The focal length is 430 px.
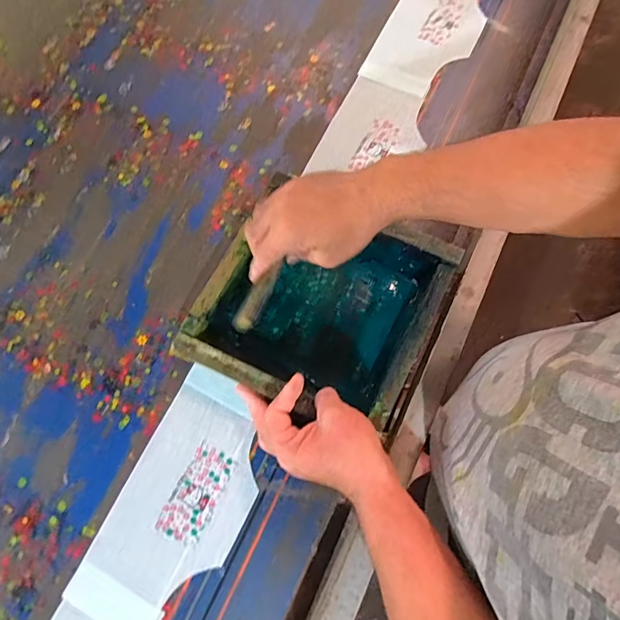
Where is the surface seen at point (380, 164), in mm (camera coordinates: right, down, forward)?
(64, -133, 394)

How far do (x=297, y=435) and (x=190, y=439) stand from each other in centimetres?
15.0

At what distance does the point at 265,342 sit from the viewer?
52.5cm

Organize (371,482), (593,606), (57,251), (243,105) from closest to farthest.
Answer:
(593,606), (371,482), (57,251), (243,105)

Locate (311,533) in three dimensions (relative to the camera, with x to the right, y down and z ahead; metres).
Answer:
(0.001, 0.244, 0.474)

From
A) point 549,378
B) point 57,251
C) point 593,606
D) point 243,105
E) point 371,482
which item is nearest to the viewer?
point 593,606

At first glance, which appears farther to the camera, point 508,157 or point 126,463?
point 126,463

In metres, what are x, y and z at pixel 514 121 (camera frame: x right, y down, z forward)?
(0.336, -0.310, 0.712)

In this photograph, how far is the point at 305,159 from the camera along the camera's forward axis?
0.599 metres

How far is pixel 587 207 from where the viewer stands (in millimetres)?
355

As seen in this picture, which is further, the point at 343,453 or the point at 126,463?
the point at 126,463

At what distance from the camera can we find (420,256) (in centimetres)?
52.1

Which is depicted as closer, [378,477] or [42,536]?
[378,477]

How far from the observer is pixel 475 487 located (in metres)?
0.363

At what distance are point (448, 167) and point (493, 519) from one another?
0.289m

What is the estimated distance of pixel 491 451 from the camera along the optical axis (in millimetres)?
353

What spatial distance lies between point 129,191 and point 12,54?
1.101ft

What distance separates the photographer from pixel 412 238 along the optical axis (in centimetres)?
50.6

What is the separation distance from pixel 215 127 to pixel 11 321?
1.232 ft

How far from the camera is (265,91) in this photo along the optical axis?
2.103 feet

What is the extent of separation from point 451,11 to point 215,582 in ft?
2.759

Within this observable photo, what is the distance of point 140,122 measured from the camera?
2.078ft

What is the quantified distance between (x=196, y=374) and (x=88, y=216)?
27.2 cm
